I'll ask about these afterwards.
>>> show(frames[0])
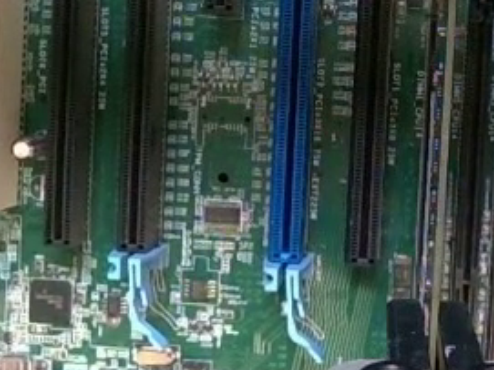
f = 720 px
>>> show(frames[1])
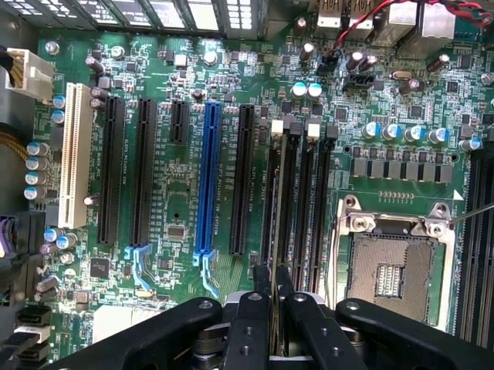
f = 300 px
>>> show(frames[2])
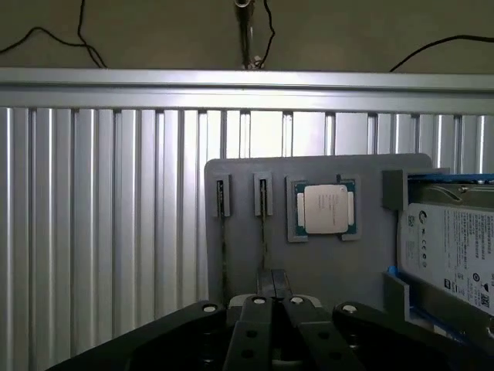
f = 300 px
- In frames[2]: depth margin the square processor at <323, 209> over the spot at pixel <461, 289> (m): 0.070
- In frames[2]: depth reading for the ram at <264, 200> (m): 0.253
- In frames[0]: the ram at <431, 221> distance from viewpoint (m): 0.192
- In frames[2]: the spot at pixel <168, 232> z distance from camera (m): 0.285
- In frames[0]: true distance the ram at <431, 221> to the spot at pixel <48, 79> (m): 0.113
